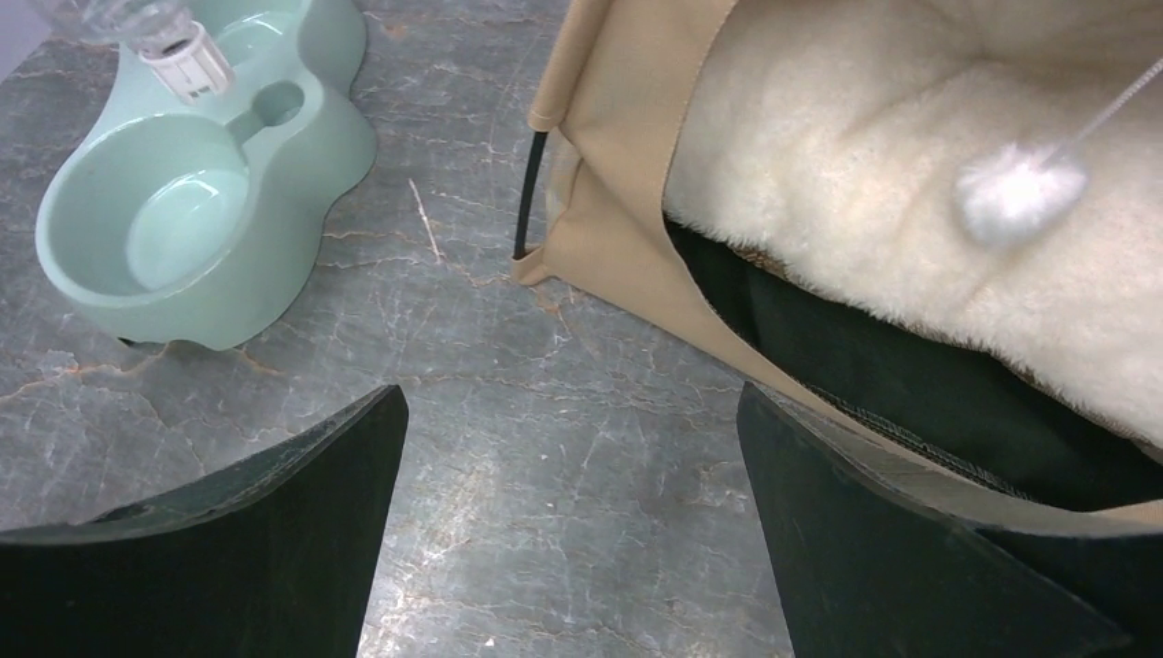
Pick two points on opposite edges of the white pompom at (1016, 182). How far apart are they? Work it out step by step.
Actual size ≈ 3.4 cm
Edge pixels: (1000, 149), (1040, 230)
Size in the image = √((1040 - 1000)² + (230 - 149)²) = 90 px
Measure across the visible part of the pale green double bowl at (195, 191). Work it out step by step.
Actual size ≈ 15.0 cm
Edge pixels: (107, 101), (323, 217)
Size in the image = √((323 - 107)² + (217 - 101)²) = 245 px
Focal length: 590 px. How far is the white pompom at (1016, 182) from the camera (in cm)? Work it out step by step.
Distance from the camera = focal length · actual size / size in the image = 590 · 3.4 / 90 = 22.3 cm
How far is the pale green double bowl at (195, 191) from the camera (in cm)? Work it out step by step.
Distance from the camera = focal length · actual size / size in the image = 590 · 15.0 / 245 = 36.1 cm
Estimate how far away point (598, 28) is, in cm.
20.5
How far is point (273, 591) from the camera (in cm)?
8.5
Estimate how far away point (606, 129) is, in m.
0.241
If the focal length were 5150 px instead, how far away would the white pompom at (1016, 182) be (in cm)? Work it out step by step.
Distance from the camera = focal length · actual size / size in the image = 5150 · 3.4 / 90 = 194.6 cm
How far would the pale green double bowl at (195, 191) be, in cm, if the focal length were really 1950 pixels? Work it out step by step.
Distance from the camera = focal length · actual size / size in the image = 1950 · 15.0 / 245 = 119.4 cm
